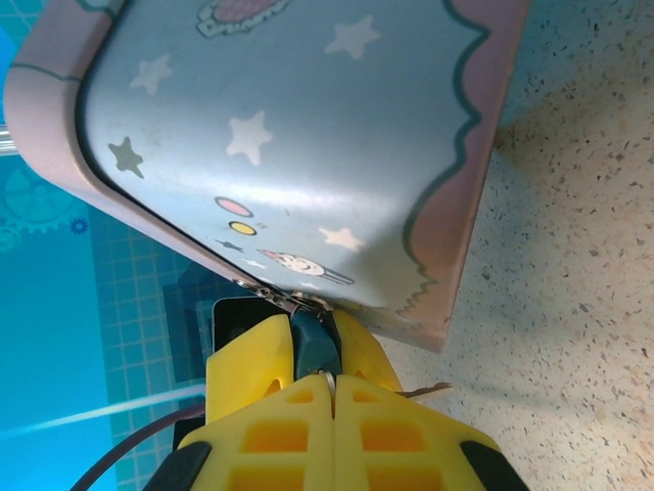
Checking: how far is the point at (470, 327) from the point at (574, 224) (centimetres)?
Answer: 11.9 centimeters
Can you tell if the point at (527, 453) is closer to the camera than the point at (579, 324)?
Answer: no
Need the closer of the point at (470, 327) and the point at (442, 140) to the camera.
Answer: the point at (442, 140)
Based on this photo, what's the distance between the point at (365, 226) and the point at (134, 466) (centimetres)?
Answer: 75.8 centimeters
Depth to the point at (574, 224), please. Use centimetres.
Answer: 17.6 centimeters
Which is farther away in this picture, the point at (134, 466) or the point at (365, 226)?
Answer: the point at (134, 466)
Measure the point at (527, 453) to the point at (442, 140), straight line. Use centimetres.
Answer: 25.0 centimeters
